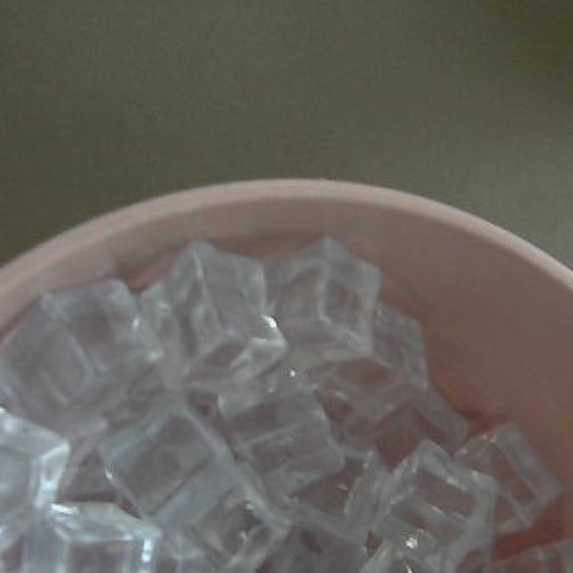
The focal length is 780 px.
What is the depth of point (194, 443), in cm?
18.5
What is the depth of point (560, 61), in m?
0.279
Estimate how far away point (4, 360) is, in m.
0.154
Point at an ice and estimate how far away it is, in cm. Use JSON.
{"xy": [502, 453], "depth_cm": 21.5}
